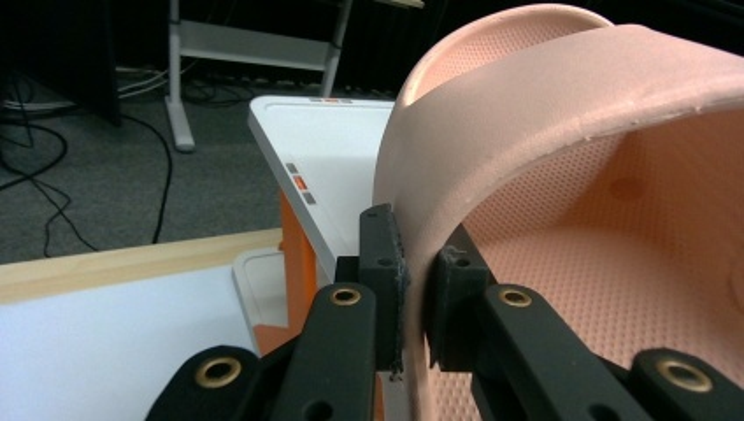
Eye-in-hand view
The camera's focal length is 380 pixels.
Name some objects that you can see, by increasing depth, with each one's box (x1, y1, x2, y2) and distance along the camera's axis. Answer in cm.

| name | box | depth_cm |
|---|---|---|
| black cable | [0, 125, 98, 258] | 120.6 |
| black monitor | [0, 0, 121, 125] | 123.5 |
| black cable | [0, 103, 89, 125] | 150.5 |
| white metal stand | [165, 0, 353, 153] | 165.1 |
| black cable | [182, 77, 256, 109] | 200.7 |

